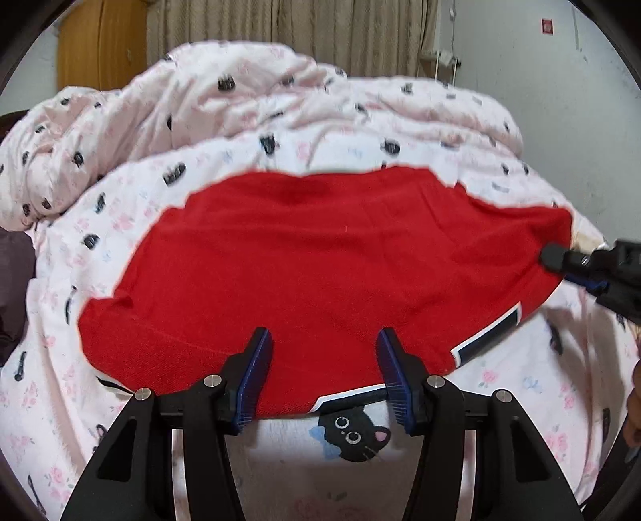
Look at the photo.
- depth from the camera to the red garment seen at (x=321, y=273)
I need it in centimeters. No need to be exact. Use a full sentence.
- Looking through the camera, the red garment seen at (x=321, y=273) is about 15 cm away.
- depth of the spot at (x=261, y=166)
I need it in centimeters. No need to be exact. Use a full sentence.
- Looking through the camera, the spot at (x=261, y=166) is about 25 cm away.
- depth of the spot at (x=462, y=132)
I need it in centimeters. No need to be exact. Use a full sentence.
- Looking through the camera, the spot at (x=462, y=132) is about 39 cm away.
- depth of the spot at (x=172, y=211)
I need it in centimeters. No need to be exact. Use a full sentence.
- Looking through the camera, the spot at (x=172, y=211) is about 21 cm away.
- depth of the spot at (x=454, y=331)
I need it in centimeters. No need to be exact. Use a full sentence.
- Looking through the camera, the spot at (x=454, y=331) is about 12 cm away.
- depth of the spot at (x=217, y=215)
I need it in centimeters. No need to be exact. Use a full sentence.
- Looking through the camera, the spot at (x=217, y=215) is about 19 cm away.
